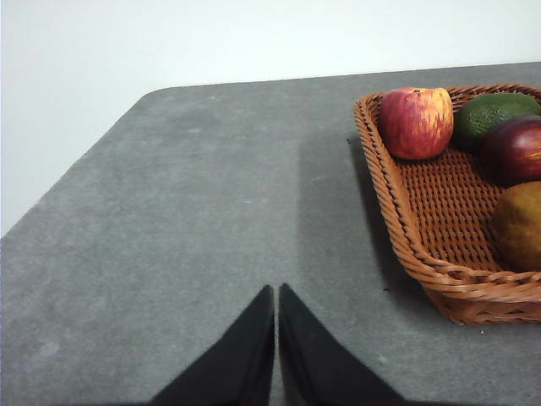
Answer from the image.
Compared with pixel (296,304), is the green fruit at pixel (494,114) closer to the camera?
No
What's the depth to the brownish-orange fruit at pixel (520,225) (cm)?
Roughly 24.6 cm
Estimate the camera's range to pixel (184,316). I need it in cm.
Roughly 26.5 cm
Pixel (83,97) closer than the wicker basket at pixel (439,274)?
No
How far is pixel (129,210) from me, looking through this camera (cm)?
Roughly 38.1 cm
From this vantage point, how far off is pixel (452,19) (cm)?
Roughly 64.2 cm
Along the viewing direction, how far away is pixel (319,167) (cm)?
Roughly 42.2 cm
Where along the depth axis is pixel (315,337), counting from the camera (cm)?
Roughly 8.8 cm
